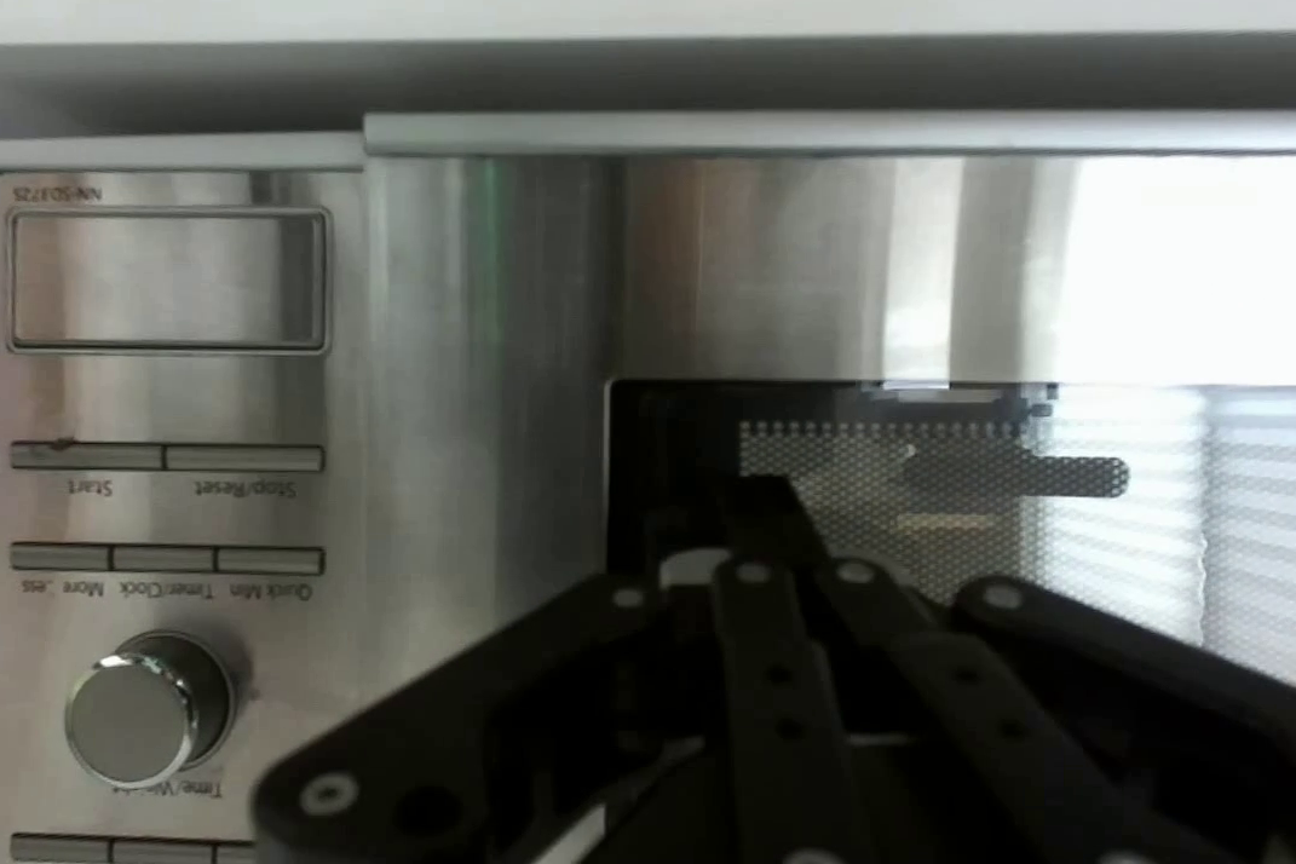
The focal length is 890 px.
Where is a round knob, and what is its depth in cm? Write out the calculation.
Position in the image: (147, 714)
Edges: (110, 655), (186, 767)
Span in the image = √((186 − 110)² + (767 − 655)²) = 135 px
Actual span ≈ 2.7 cm
Distance = focal length × actual span ÷ span in the image = 890 × 2.7 ÷ 135 = 17.8 cm
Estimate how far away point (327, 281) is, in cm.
18.2
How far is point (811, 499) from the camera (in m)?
0.181
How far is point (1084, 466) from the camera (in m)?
0.180
